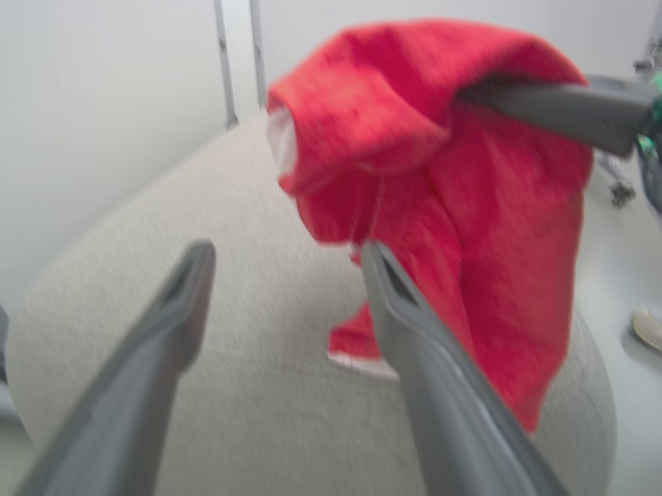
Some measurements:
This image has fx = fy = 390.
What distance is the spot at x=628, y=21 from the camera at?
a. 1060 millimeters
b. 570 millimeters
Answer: a. 1060 millimeters
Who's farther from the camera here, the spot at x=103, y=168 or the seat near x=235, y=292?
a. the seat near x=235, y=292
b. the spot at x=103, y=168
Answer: b. the spot at x=103, y=168
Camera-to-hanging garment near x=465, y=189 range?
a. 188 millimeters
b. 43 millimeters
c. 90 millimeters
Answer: a. 188 millimeters
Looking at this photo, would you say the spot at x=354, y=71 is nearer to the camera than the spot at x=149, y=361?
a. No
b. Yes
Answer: a. No
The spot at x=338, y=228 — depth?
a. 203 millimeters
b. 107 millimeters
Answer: a. 203 millimeters
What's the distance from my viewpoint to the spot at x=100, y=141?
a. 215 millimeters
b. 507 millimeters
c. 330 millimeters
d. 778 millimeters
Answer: d. 778 millimeters
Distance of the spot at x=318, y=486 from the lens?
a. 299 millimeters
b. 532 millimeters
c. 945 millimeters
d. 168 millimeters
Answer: a. 299 millimeters
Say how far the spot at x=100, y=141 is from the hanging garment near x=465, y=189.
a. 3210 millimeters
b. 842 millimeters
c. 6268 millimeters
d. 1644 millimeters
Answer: b. 842 millimeters
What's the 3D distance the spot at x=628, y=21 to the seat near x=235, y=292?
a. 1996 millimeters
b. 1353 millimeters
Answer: b. 1353 millimeters
